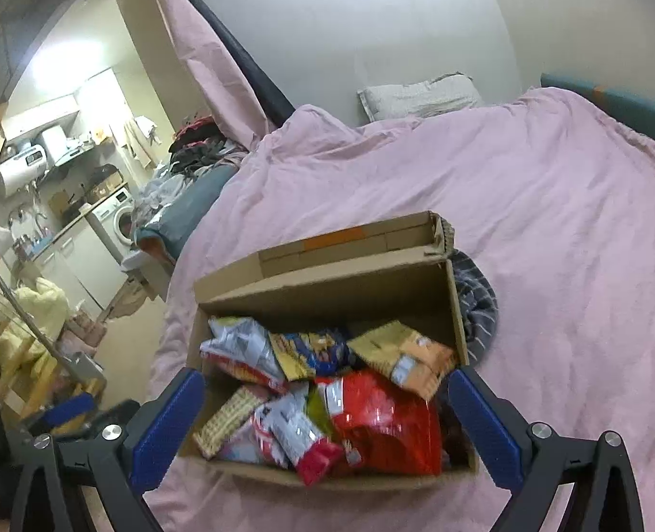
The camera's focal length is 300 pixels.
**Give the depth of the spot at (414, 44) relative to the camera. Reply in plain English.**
Close to 120.1 centimeters.

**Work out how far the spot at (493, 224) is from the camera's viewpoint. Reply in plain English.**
It's roughly 45.9 centimeters from the lens.

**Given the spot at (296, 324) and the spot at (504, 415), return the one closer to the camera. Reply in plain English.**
It looks like the spot at (504, 415) is nearer.

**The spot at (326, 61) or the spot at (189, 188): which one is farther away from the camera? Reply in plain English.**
I'd go with the spot at (326, 61).

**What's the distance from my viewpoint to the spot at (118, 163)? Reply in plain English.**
236.8 centimeters, roughly.

